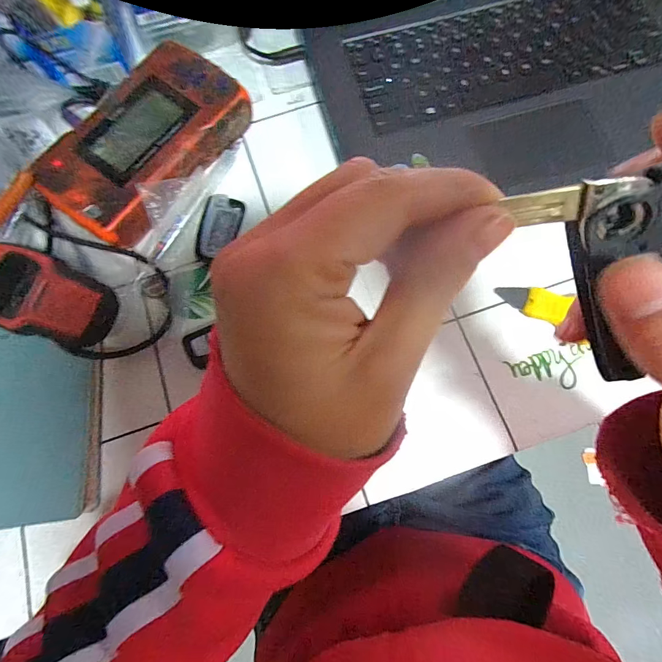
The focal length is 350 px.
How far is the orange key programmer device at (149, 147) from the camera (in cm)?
29.6
